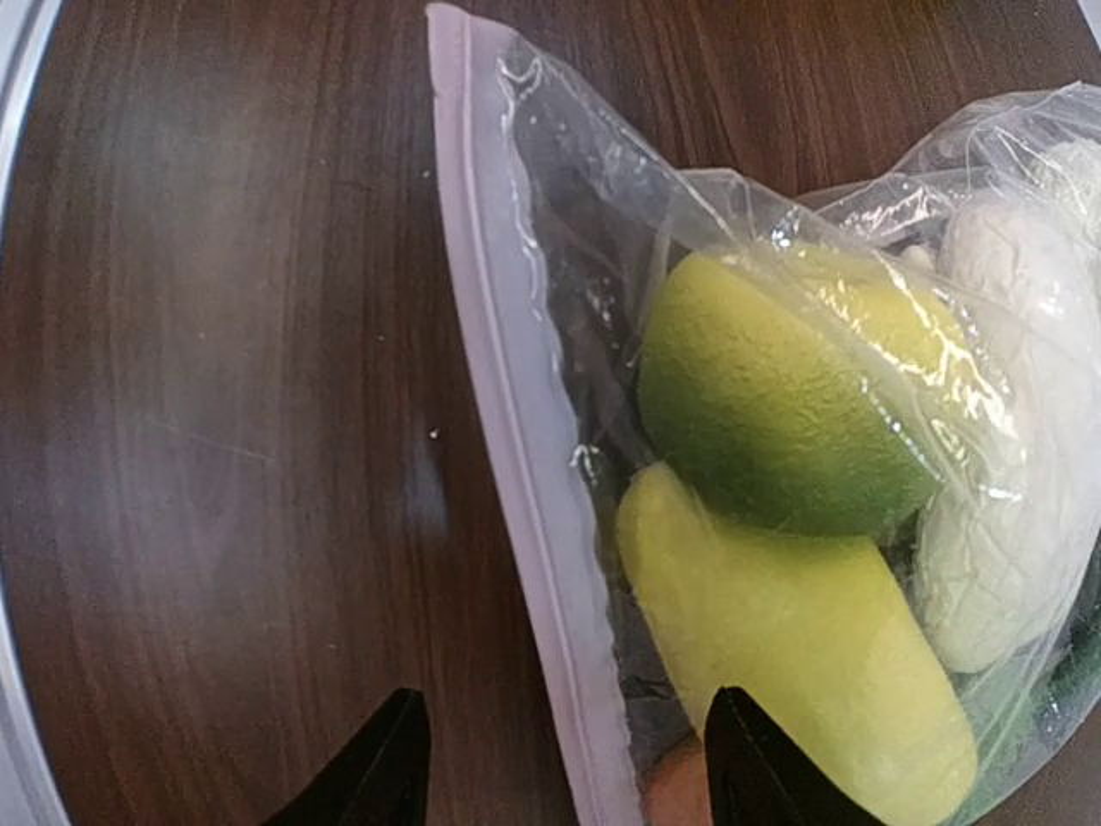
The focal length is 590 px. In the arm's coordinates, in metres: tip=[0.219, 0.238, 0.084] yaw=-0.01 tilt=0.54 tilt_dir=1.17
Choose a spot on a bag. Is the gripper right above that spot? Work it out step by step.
Bag: at (793, 437)
Where the gripper would land: (514, 620)
Gap right in the picture ≈ 0.050 m
Gap up in the picture ≈ 0.049 m
Picture right, in the arm's axes = (cos(yaw), sin(yaw)) = (cos(-0.01), sin(-0.01)) = (1.000, -0.010)
Picture up, in the arm's axes = (-sin(yaw), cos(yaw)) = (0.010, 1.000)
Move = gap right × picture right + gap up × picture up = 0.050 × (1.000, -0.010) + 0.049 × (0.010, 1.000) = (0.050, 0.049) m
Goal = tip + move = (0.219, 0.238) + (0.050, 0.049) = (0.269, 0.287) m
Distance to move = √(0.050² + 0.049²) = 0.070 m
Lined up (within 0.02 m)? 0.070 ≥ 0.02, so no
